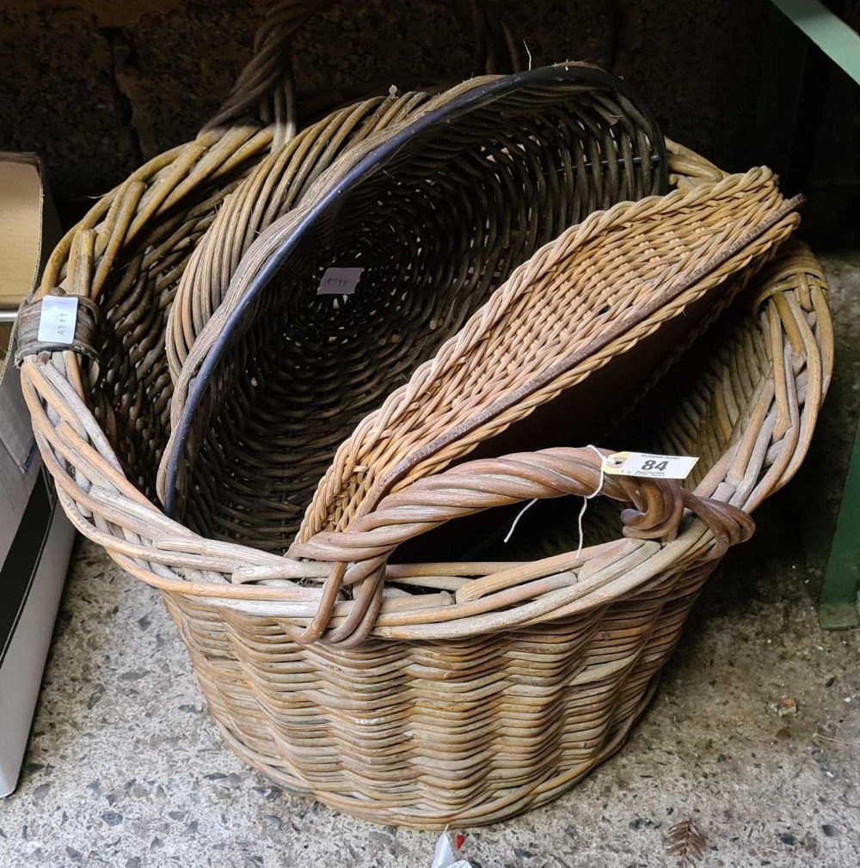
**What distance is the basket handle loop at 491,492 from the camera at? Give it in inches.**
34.0

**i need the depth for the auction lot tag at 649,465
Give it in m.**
0.855

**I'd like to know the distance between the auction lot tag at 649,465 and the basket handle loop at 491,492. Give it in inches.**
3.8

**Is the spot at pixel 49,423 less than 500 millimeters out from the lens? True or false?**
false

